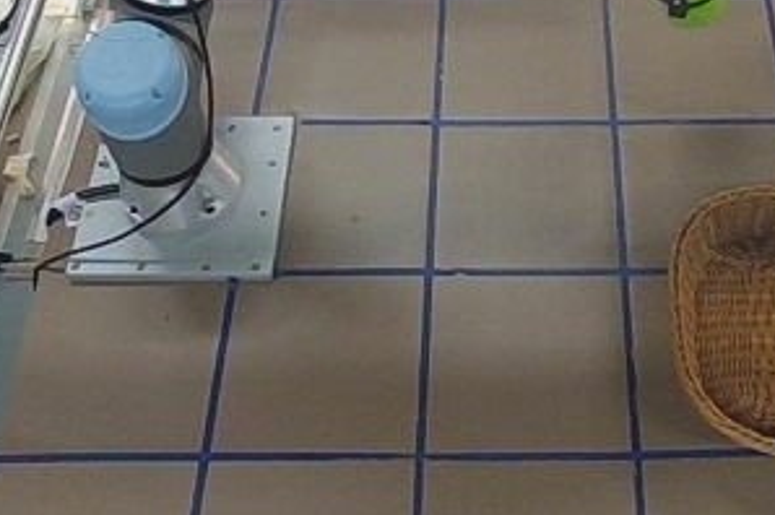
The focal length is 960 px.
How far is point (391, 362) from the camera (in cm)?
112.2
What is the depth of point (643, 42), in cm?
137.6
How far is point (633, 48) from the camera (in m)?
1.370
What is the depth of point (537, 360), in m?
1.125
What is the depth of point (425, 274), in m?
1.184
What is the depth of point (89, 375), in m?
1.115
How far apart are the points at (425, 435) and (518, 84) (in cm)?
53.7
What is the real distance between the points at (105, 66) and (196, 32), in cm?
11.5
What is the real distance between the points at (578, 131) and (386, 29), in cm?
33.4
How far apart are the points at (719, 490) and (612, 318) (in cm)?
24.0
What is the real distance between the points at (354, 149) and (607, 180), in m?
0.338
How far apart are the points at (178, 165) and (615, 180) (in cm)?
53.8
